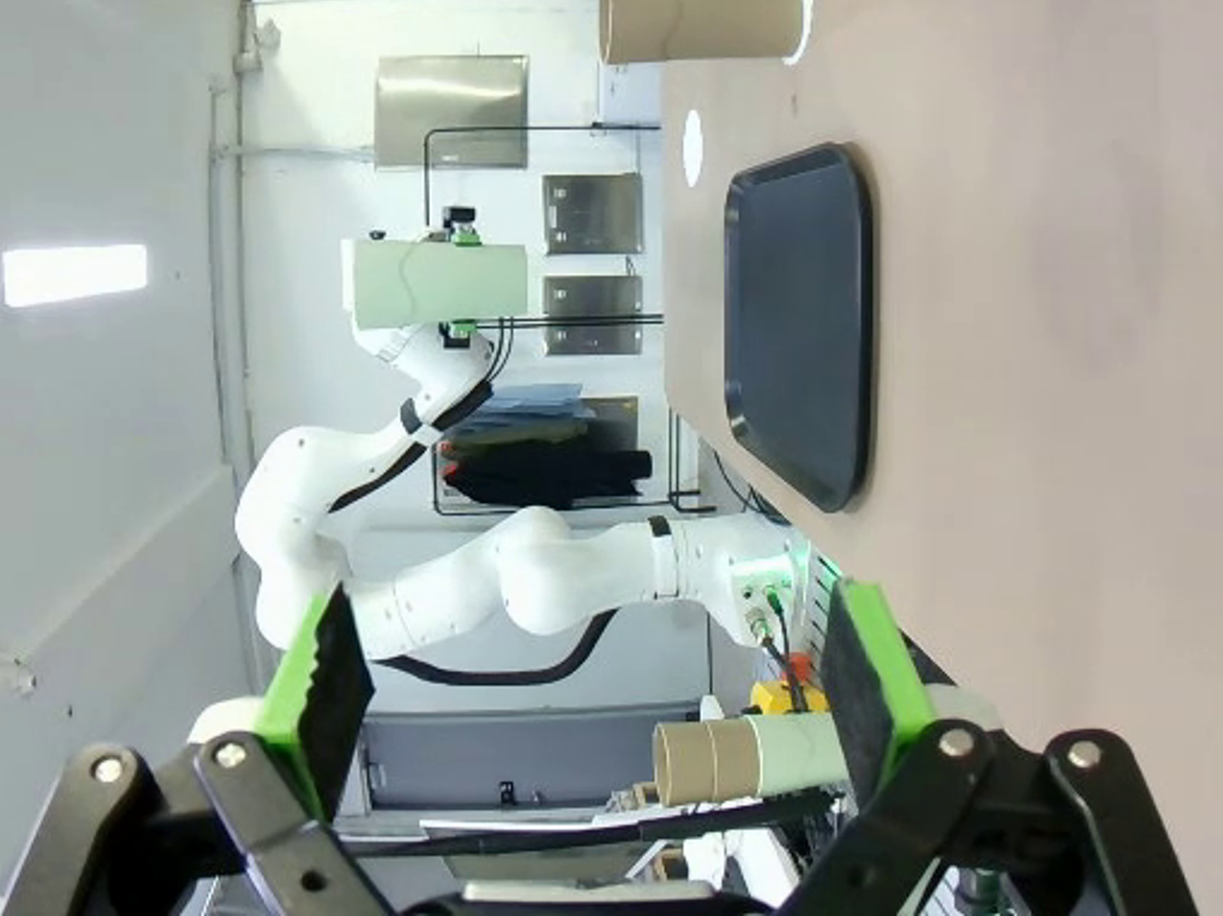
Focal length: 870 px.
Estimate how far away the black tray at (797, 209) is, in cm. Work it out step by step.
Physical span ≈ 26.4 cm
Edge pixels: (798, 154), (798, 490)
Apparent span = 490 − 154 = 336 px
Depth = focal length × physical span / apparent span = 870 × 26.4 / 336 = 68.4 cm
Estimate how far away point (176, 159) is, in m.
3.454
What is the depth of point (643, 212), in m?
4.461
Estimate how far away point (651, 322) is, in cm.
445.7
